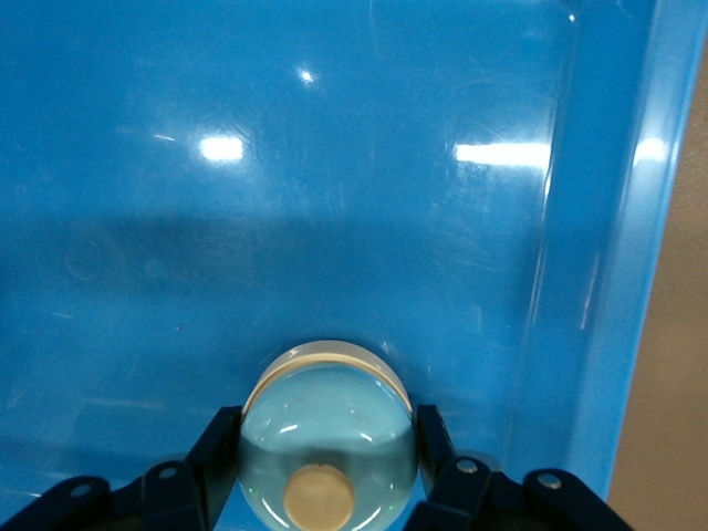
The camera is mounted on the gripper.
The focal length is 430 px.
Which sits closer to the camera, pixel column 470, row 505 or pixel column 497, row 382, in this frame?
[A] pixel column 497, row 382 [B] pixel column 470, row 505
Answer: [B]
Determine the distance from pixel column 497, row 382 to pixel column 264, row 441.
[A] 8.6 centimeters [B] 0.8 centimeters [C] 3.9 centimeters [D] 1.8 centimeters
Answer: [A]
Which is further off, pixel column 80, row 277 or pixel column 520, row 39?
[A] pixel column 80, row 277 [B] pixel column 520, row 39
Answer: [A]
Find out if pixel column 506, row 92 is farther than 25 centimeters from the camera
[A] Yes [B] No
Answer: [B]
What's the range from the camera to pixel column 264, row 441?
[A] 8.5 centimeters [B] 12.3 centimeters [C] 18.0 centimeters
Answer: [B]
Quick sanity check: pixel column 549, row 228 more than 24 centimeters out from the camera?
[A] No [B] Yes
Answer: [A]
